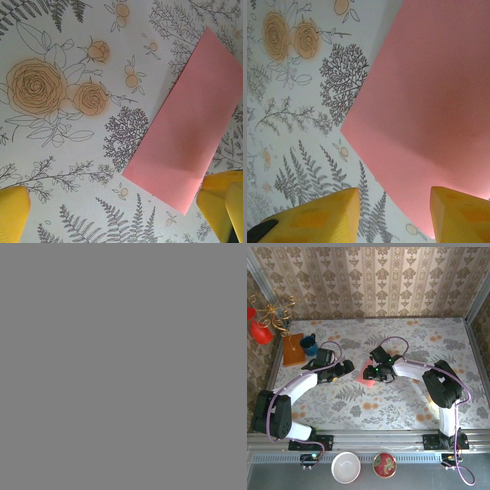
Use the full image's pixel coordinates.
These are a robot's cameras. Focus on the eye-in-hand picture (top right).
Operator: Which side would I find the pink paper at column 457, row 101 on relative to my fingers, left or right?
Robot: right
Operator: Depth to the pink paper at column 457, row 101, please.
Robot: 3.9 inches
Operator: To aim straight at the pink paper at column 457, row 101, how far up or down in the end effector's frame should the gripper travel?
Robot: up: 1.5 inches
